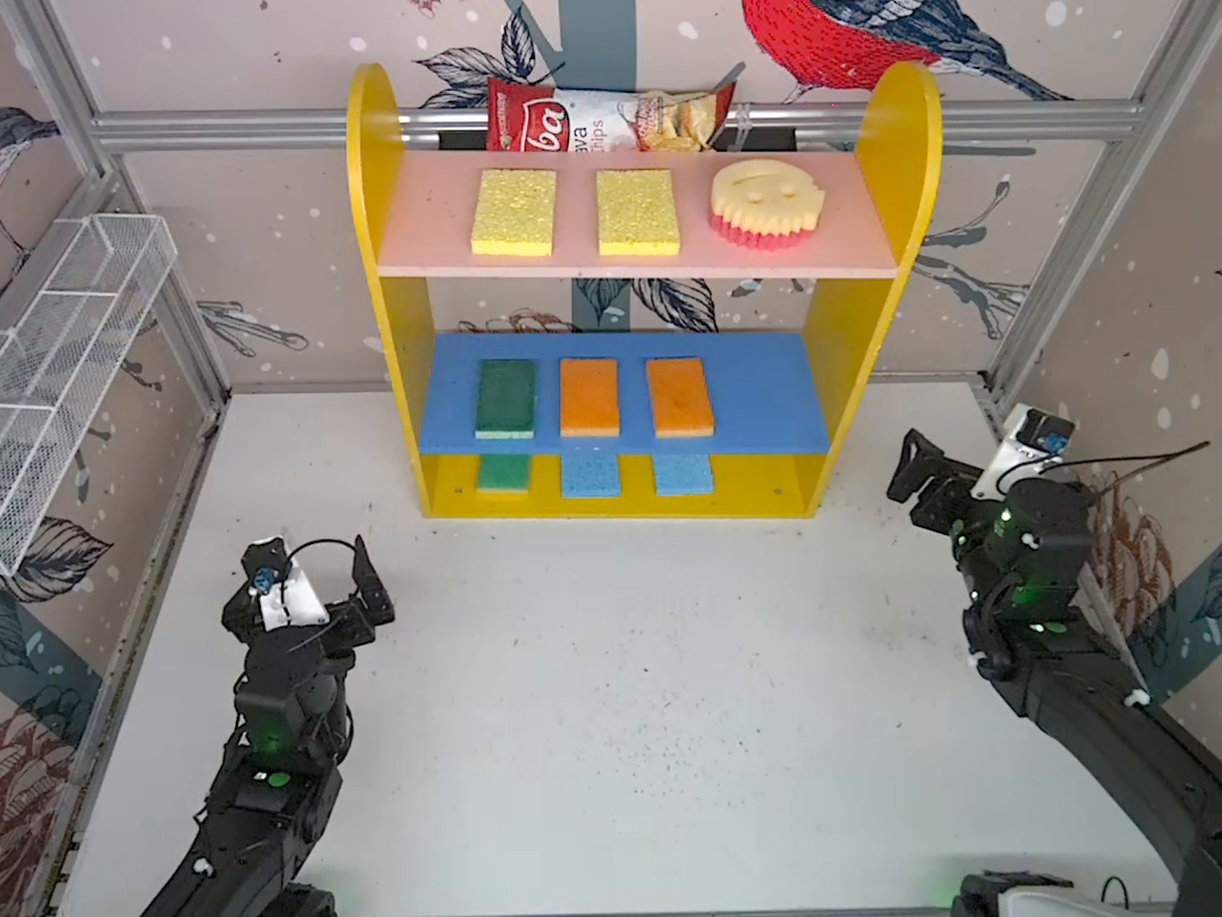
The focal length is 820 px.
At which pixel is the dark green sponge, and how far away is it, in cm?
(505, 388), 100.5 cm
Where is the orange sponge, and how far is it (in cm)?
(681, 402), 99.8 cm
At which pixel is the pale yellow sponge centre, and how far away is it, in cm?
(590, 385), 101.5 cm
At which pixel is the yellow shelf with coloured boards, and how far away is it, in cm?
(575, 371), 102.5 cm
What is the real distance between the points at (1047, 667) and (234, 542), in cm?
91.0
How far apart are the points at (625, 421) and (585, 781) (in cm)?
40.7
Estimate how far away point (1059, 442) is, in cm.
68.0
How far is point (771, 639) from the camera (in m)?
0.97
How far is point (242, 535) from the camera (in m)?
1.08
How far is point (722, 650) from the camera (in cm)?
95.5
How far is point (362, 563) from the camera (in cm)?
75.4
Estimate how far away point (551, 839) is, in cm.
82.3
